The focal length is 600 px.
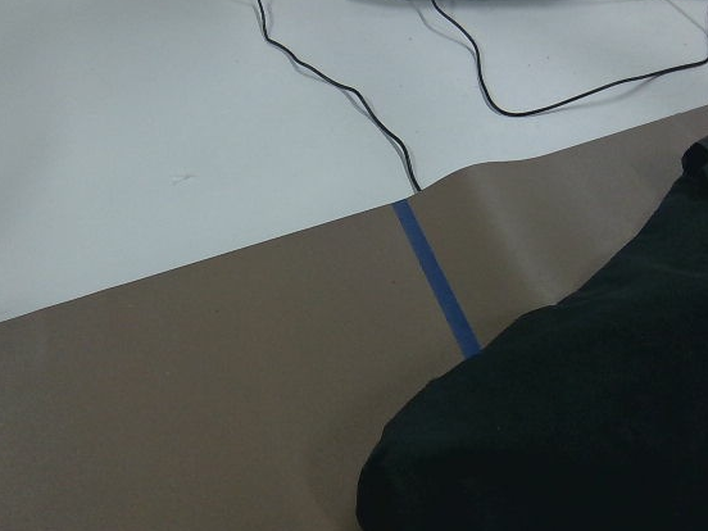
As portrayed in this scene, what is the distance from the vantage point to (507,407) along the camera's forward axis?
0.26 metres

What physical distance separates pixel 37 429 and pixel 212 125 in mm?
377

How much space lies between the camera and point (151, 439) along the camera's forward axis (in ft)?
1.03

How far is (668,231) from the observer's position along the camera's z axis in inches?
13.31

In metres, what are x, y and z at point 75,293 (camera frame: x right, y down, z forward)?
(-0.234, 0.023, 0.505)

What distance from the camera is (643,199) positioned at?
369 millimetres

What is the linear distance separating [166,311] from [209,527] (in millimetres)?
131

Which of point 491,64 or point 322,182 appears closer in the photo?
point 322,182

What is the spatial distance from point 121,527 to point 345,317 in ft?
0.51

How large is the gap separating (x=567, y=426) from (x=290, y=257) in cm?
19.2

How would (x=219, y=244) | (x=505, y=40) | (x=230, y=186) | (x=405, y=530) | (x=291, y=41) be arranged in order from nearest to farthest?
(x=405, y=530) < (x=219, y=244) < (x=230, y=186) < (x=505, y=40) < (x=291, y=41)

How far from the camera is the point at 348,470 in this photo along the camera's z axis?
29.1 cm

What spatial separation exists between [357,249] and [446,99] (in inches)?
11.71

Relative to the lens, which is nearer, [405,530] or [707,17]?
[405,530]

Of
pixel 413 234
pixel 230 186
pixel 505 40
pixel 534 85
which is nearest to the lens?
pixel 413 234

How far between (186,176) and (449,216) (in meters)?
0.30

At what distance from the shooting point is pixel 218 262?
0.38 meters

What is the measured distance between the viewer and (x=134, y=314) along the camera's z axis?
36.0cm

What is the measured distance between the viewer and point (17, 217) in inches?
22.34

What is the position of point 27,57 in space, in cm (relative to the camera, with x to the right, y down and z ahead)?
(-39.7, -25.3, 73.3)

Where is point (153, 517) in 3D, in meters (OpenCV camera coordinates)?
(-0.097, 0.122, 0.289)

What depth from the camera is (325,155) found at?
0.57m
